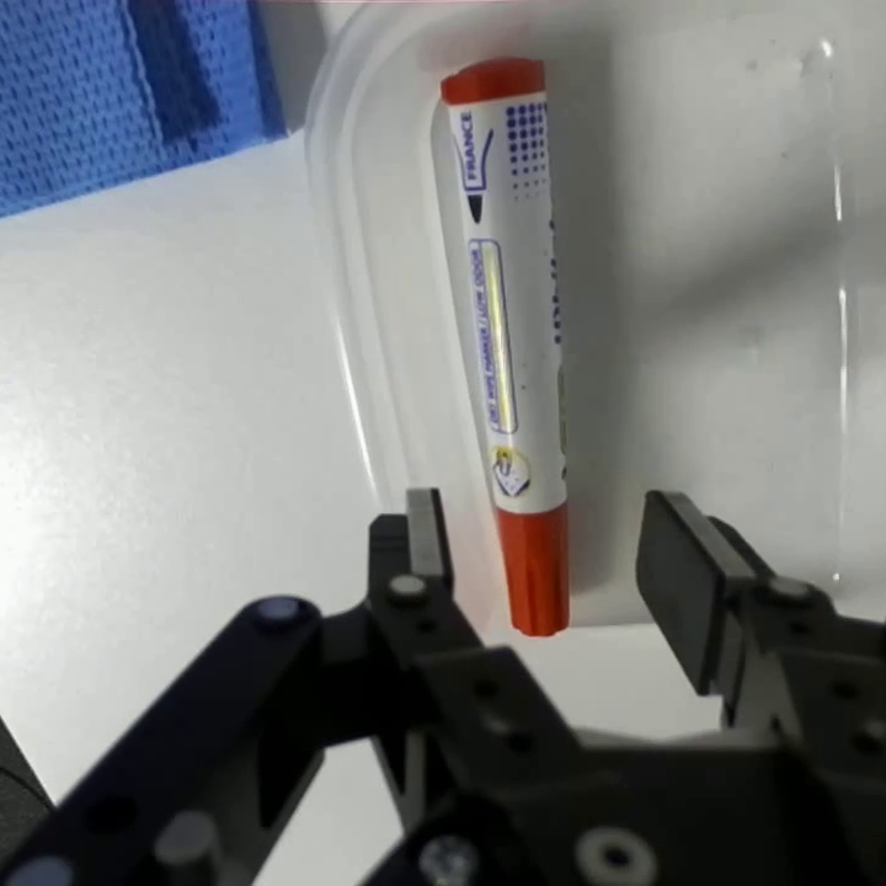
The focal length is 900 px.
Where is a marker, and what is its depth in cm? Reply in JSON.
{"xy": [492, 94], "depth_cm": 17.8}
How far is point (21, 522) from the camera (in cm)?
26.2
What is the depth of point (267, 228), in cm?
21.7
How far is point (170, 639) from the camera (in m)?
0.27
